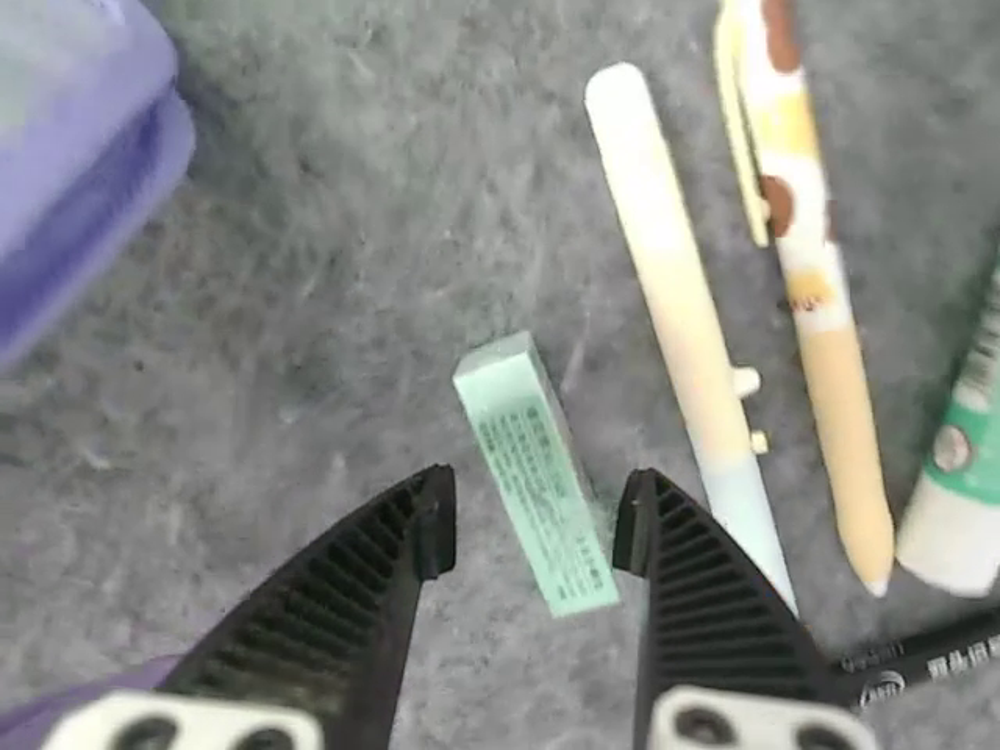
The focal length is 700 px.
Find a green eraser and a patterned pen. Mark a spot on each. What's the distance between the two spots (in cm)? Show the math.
Green eraser: pixel (539, 471), depth ≈ 14.0 cm
Patterned pen: pixel (800, 235), depth ≈ 13.5 cm
Difference across the image ≈ 6.8 cm
Depth difference = 14.0 - 13.5 = 0.5 cm
Distance = sqrt(difference across the image^2 + depth difference^2) = sqrt(6.8^2 + 0.5^2) = 6.8 cm
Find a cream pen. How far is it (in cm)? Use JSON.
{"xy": [686, 335], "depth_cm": 14.1}
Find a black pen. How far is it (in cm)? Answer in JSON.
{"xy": [922, 664], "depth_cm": 16.8}
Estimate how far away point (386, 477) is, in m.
0.16
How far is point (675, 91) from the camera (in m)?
0.14
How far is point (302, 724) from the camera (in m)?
0.07
